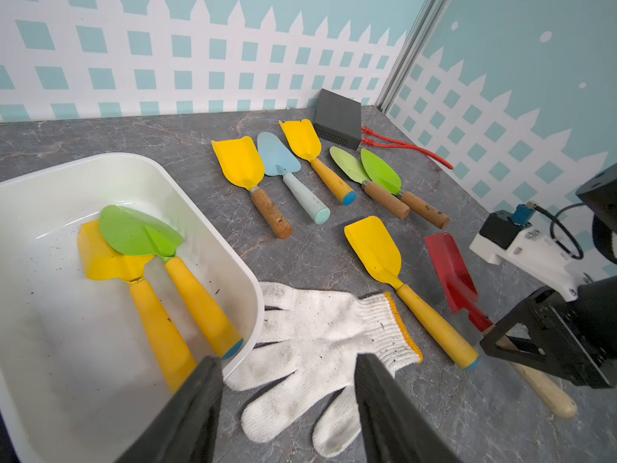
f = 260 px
Approach-axis distance from fingertips to the storage box at (30, 187), please.
Answer:
roughly 16.5 centimetres
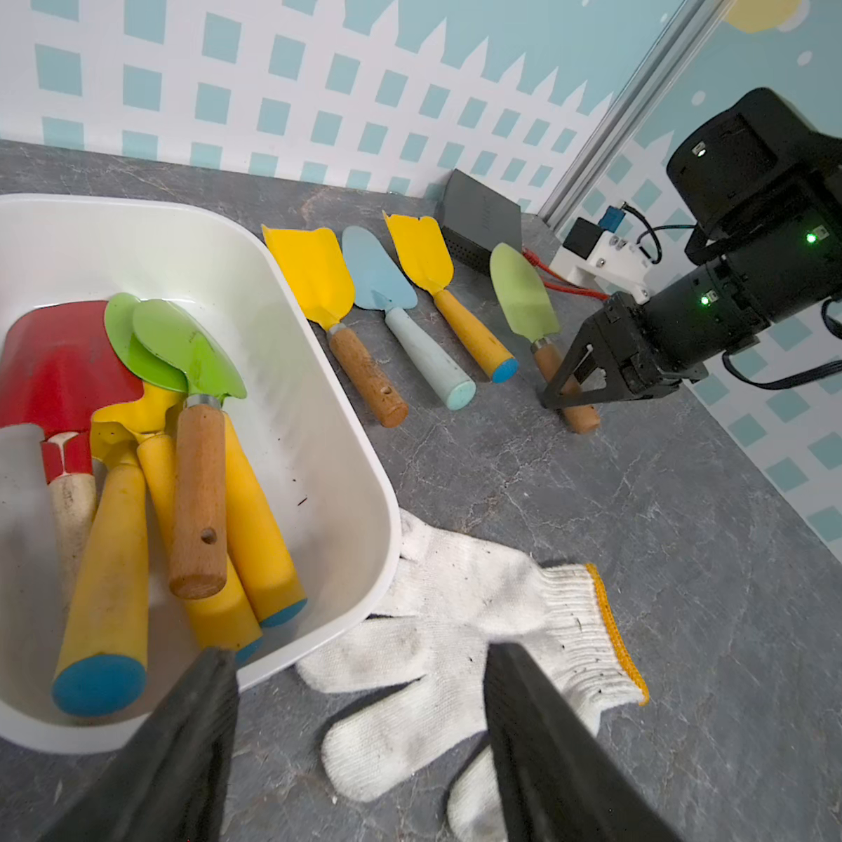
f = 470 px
Approach-axis distance from fingertips to the glove at (477, 607), please.
Answer:
roughly 13.0 centimetres
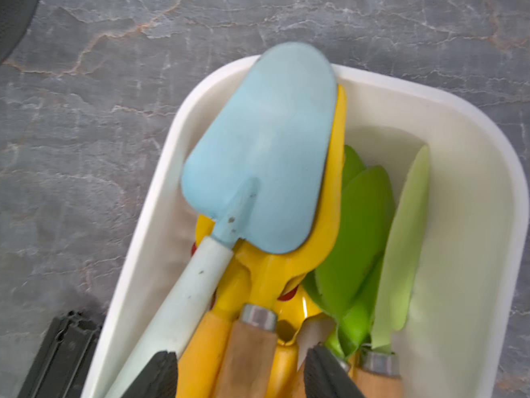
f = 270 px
Approach-axis distance from fingertips to the wooden handle at (236, 385), please.
Answer:
roughly 1.1 centimetres
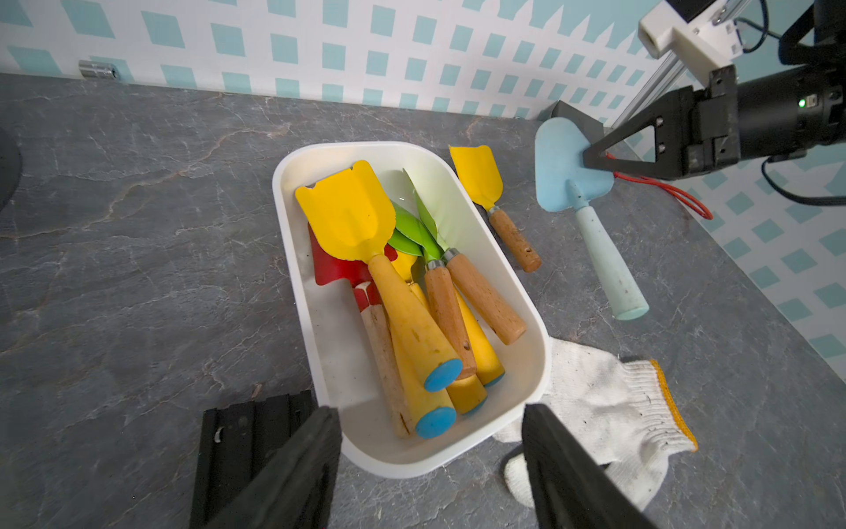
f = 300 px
Approach-axis distance from fingertips to the black ribbed block at (247, 440), please.
Answer:
roughly 4.6 centimetres
